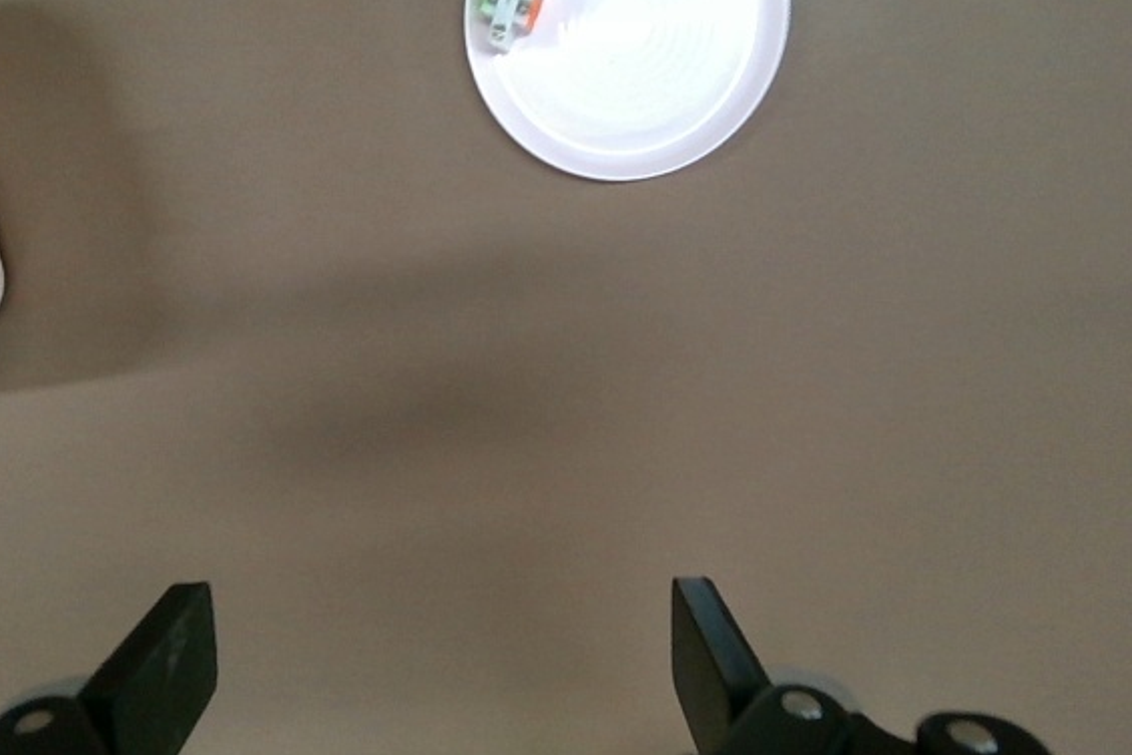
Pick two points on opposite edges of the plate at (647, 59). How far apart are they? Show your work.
Physical span ≈ 18.7 cm
Edges: (464, 12), (789, 12)
Span in the image = 789 − 464 = 325 px
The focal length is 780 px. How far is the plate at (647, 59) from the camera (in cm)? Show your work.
Depth = focal length × physical span ÷ span in the image = 780 × 18.7 ÷ 325 = 44.9 cm
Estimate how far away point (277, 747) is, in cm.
61.6
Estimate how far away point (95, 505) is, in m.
0.583
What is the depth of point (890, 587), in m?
0.529
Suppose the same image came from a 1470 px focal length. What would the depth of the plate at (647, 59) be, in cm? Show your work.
Depth = focal length × physical span ÷ span in the image = 1470 × 18.7 ÷ 325 = 84.6 cm
